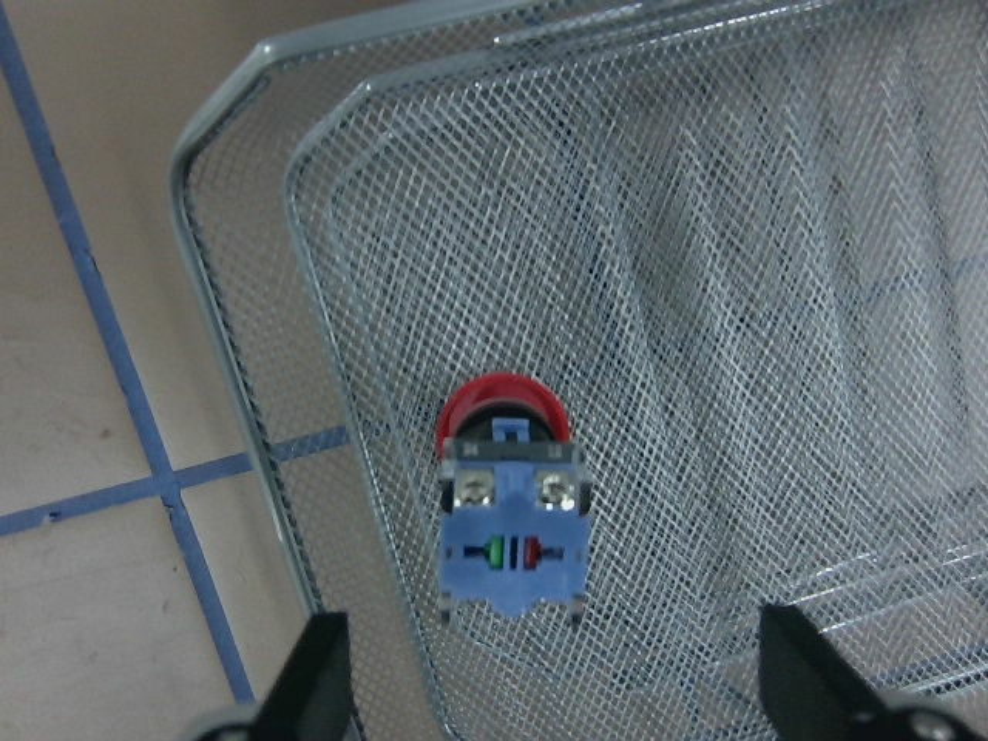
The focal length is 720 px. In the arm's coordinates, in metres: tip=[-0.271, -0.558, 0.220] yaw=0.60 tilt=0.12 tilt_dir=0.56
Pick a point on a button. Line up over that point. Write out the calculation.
Button: pixel (510, 517)
Where the gripper would land: (514, 540)
Offset right in the picture ≈ -0.001 m
Offset up in the picture ≈ 0.007 m
Picture right, in the arm's axes = (cos(yaw), sin(yaw)) = (cos(0.60), sin(0.60)) = (0.825, 0.565)
Picture up, in the arm's axes = (-sin(yaw), cos(yaw)) = (-0.565, 0.825)
Move = offset right · picture right + offset up · picture up = -0.001 · (0.825, 0.565) + 0.007 · (-0.565, 0.825) = (-0.005, 0.005) m
New position = tip + move = (-0.271, -0.558) + (-0.005, 0.005) = (-0.276, -0.553) m
Distance to move = √((-0.005)² + 0.005²) = 0.007 m
Lined up before moving (within 0.02 m)? 0.007 < 0.02, so yes
